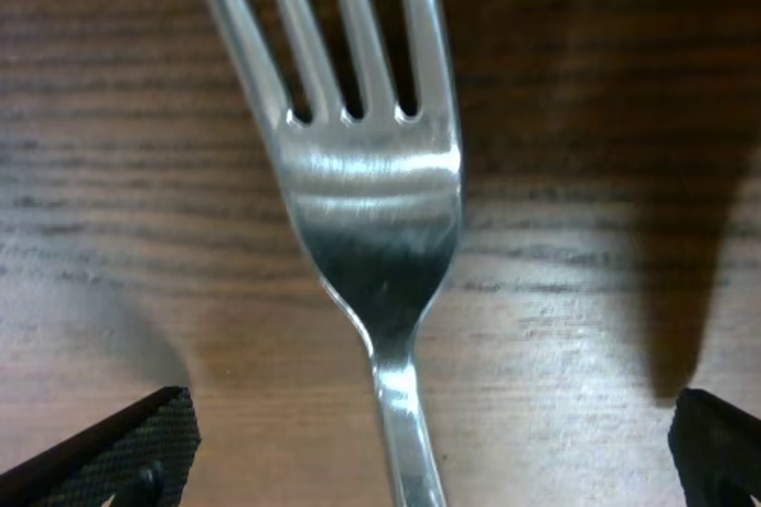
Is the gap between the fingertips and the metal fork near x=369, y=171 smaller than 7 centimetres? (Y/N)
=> Y.
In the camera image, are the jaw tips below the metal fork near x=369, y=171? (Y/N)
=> Y.
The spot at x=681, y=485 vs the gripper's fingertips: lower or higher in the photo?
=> Lower.
